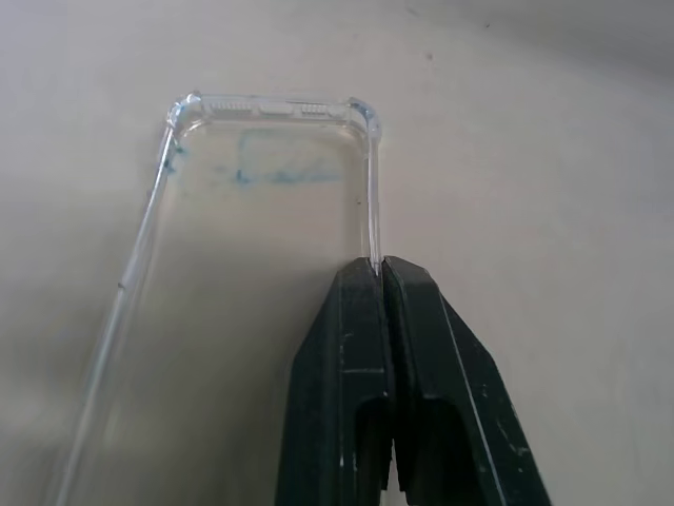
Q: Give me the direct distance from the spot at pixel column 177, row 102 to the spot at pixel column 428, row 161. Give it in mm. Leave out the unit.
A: 75
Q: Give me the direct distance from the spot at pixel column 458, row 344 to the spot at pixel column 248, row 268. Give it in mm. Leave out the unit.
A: 59
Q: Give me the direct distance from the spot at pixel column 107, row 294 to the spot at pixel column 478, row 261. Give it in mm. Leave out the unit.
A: 90
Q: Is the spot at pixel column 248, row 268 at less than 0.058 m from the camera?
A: No
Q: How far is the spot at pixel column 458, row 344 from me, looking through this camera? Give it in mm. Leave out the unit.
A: 64
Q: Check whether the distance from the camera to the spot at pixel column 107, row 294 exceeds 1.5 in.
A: Yes
